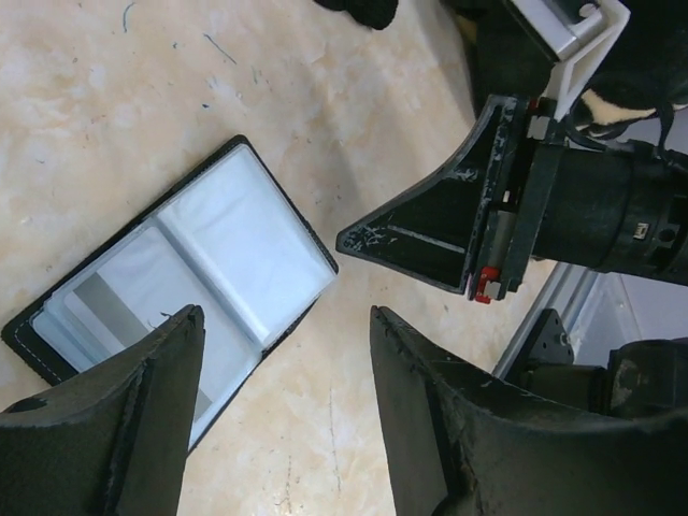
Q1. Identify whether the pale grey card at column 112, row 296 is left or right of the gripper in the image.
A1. Left

